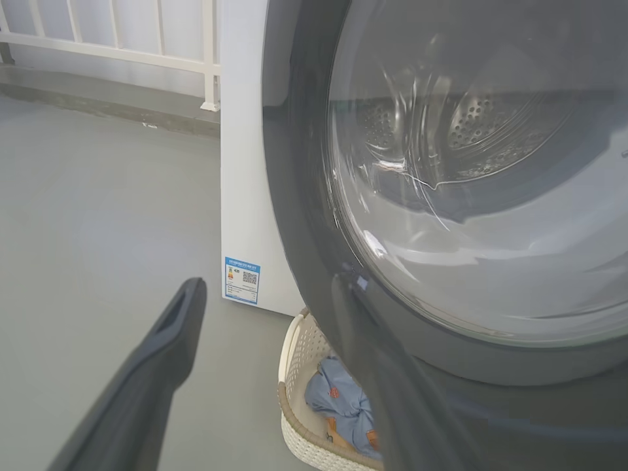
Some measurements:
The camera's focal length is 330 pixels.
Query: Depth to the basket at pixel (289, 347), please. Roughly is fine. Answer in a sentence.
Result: Relative to the camera, the basket at pixel (289, 347) sits at a depth of 43 cm.
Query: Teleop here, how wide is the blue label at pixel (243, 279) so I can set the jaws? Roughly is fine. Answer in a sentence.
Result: The span of the blue label at pixel (243, 279) from edge to edge is 7 cm.
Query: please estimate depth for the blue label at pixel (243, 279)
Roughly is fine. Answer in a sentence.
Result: The estimated depth of the blue label at pixel (243, 279) from the camera is 60 cm.
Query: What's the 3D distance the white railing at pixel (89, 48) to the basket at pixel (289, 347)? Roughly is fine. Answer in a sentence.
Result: Between the white railing at pixel (89, 48) and the basket at pixel (289, 347), the distance is 132 cm.
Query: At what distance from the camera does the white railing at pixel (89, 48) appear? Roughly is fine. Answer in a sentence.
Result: The white railing at pixel (89, 48) lies at roughly 118 cm from the camera.
